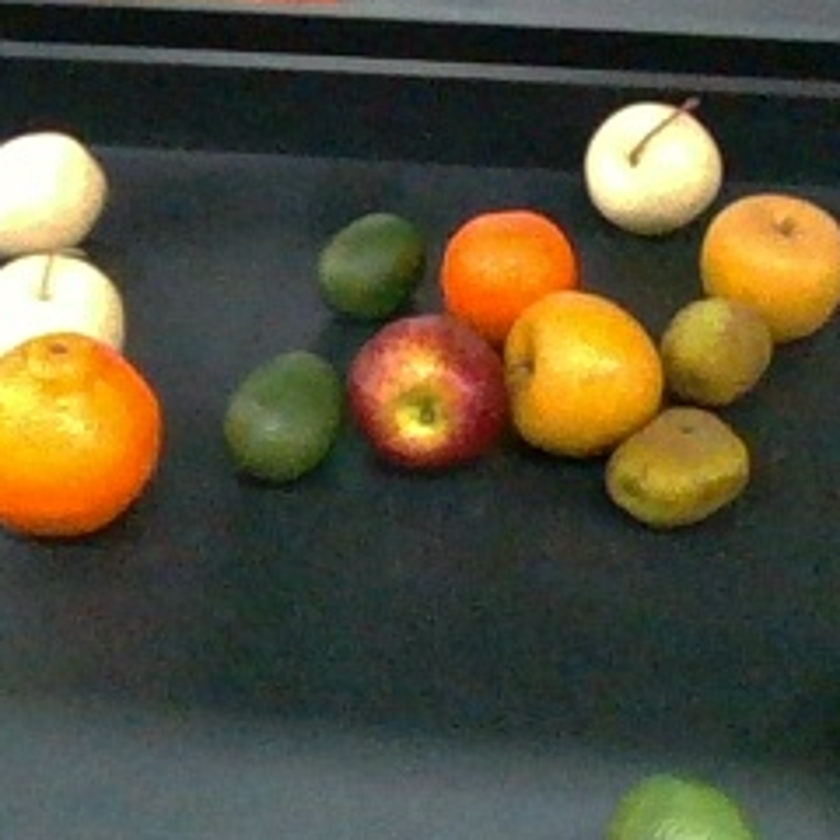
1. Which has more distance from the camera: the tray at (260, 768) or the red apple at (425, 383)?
red apple
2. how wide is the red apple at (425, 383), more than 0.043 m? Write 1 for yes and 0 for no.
1
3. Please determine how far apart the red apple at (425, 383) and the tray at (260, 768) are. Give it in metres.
0.210
